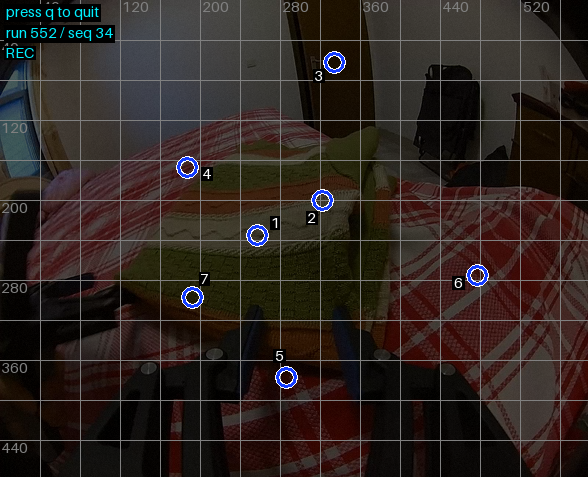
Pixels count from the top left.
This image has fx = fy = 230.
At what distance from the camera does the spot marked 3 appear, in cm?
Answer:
roughly 164.6 cm
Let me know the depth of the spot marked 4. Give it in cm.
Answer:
roughly 44.9 cm
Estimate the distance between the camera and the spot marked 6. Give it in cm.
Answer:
roughly 11.7 cm
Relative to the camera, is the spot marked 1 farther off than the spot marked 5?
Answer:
yep
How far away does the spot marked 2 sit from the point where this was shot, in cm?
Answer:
roughly 14.7 cm
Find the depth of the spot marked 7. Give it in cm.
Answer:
roughly 13.3 cm
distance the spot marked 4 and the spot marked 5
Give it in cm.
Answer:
roughly 49.1 cm
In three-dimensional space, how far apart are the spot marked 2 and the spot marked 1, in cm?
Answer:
roughly 5.1 cm
